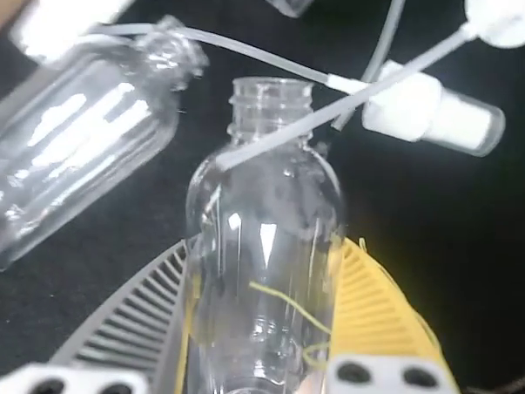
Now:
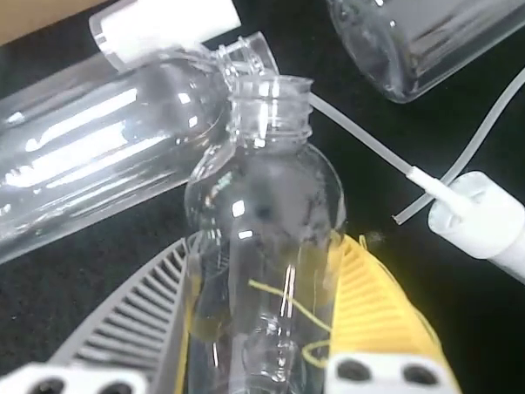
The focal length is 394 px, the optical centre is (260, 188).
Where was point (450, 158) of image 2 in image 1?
[372, 55]
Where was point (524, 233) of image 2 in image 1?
[443, 101]
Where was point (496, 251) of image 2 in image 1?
[424, 127]
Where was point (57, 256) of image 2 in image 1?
[65, 244]
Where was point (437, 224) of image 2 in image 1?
[369, 123]
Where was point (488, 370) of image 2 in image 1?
[460, 235]
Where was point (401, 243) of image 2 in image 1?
[350, 146]
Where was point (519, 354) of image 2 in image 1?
[484, 213]
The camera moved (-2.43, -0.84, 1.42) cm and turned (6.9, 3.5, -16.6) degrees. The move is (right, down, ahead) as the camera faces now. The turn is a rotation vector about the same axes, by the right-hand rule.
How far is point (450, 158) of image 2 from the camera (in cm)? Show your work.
Match in image 1: (372, 55)
Lens distortion: small
Without the rotation = (372, 55) rotated by (-6.9, -3.5, 16.6) degrees = (369, 139)
Shift in x = 369 − 450 = -81 px
Pixels from centre = 369 − 260 = 109 px
Depth = (focal length × move right − pixels from centre × move ahead) / shift = (394 × (-2.43) − 109 × 1.42) / (-81) = (-957.42 − 154.78) / (-81) = -1112.2 / (-81) = 13.7 cm
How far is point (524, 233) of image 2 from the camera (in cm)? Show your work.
Match in image 1: (443, 101)
Lens distortion: small
Without the rotation = (443, 101) rotated by (-6.9, -3.5, 16.6) degrees = (423, 201)
Shift in x = 423 − 524 = -101 px
Pixels from centre = 423 − 260 = 163 px
Depth = (focal length × move right − pixels from centre × move ahead) / shift = (394 × (-2.43) − 163 × 1.42) / (-101) = (-957.42 − 231.46) / (-101) = -1188.88 / (-101) = 11.8 cm
